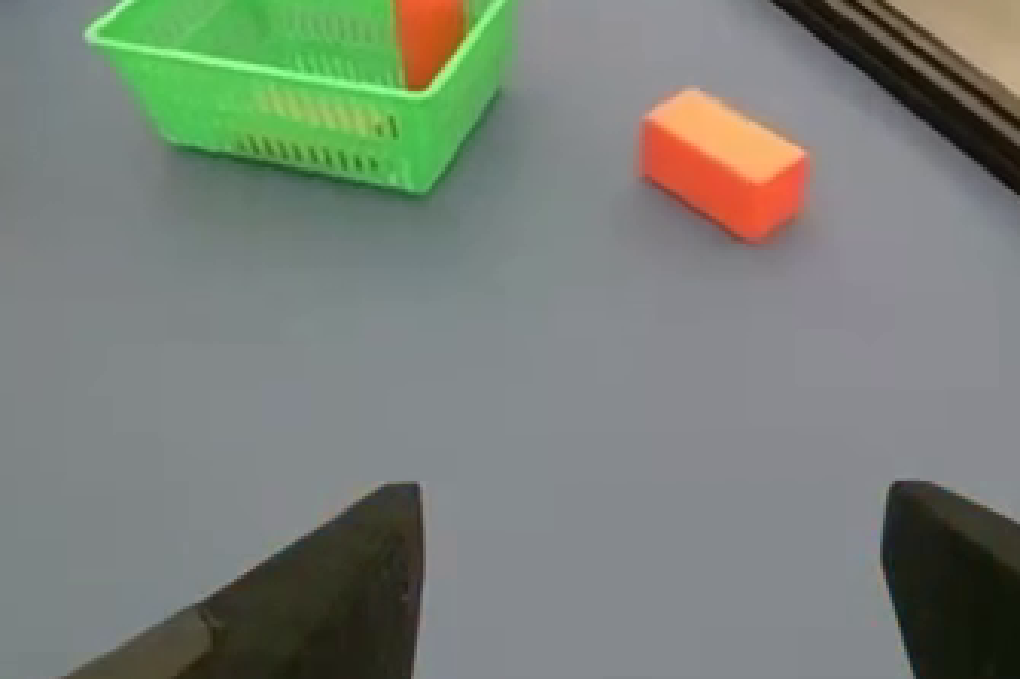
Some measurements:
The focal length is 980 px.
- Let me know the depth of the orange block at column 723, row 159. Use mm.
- 359 mm
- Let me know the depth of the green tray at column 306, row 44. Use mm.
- 465 mm
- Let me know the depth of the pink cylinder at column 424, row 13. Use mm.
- 401 mm
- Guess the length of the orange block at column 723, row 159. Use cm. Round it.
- 7 cm
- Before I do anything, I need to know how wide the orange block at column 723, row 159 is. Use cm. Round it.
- 4 cm
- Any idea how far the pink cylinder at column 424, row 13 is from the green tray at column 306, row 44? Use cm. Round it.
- 9 cm
